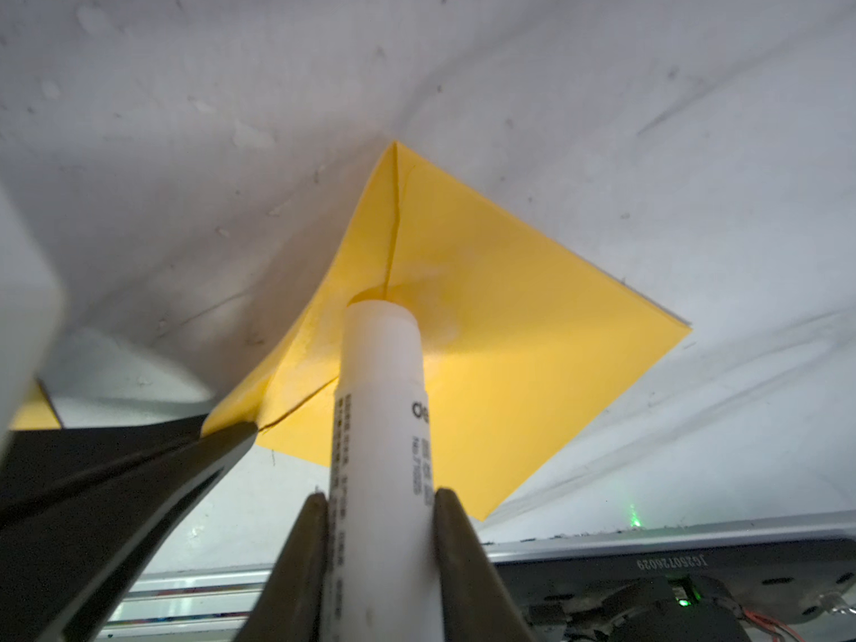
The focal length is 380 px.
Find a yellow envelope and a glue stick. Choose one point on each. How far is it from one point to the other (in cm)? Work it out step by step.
Yellow envelope: at (539, 336), depth: about 12.1 cm
Glue stick: at (382, 579), depth: about 6.9 cm
Difference in the image plane: about 6.3 cm
Depth difference = 12.1 - 6.9 = 5.2 cm
Total distance = sqrt(difference in the image plane^2 + depth difference^2) = sqrt(6.3^2 + 5.2^2) = 8.2 cm
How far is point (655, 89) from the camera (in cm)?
8.7
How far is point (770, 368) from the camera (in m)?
0.131
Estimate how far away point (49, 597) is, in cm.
7.0
